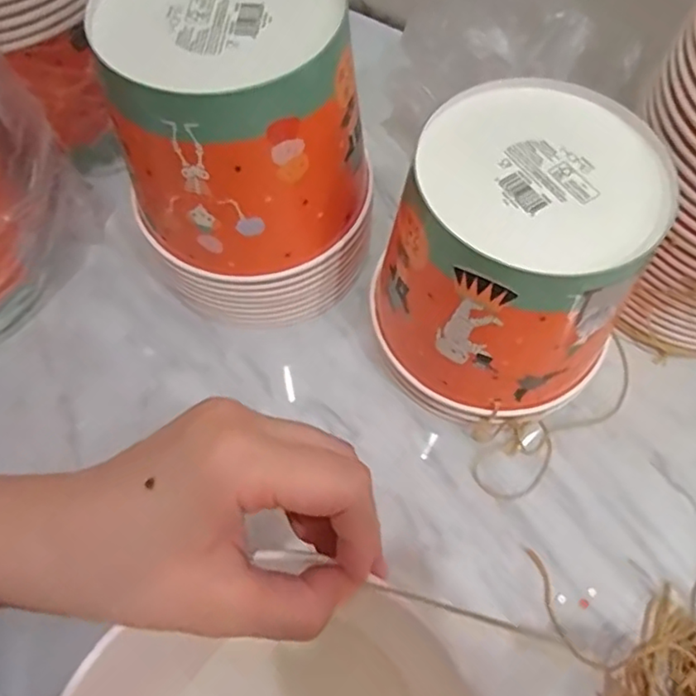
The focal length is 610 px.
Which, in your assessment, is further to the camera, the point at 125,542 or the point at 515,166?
the point at 515,166

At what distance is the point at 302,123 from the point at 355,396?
0.620 ft

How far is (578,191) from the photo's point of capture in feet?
1.017

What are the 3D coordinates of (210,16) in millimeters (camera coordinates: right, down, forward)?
(-72, -174, 310)

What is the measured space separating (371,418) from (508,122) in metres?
0.204

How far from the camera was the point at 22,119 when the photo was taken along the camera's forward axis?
13.82 inches

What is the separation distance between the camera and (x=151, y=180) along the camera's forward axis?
0.334 m

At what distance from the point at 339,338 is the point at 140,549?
245 mm

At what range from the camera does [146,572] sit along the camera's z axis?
0.209 meters

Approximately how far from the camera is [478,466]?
401 mm

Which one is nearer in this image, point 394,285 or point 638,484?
point 394,285

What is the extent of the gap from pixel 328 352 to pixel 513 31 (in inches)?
10.02

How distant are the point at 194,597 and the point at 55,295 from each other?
0.319 meters

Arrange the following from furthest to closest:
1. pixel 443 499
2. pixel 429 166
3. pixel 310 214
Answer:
1. pixel 443 499
2. pixel 310 214
3. pixel 429 166

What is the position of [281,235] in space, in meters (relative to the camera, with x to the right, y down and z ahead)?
(-0.039, -0.067, 0.360)

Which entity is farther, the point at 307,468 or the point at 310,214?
the point at 310,214

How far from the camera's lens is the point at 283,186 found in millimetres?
329

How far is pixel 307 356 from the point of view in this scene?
0.435 metres

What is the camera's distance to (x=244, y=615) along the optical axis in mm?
219

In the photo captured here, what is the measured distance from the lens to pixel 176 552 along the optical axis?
0.685 ft

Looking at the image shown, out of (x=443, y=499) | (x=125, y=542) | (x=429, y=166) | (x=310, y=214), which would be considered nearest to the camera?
(x=125, y=542)

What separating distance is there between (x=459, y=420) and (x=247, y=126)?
0.230 m

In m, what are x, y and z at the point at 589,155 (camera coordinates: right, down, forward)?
(0.128, -0.103, 0.320)
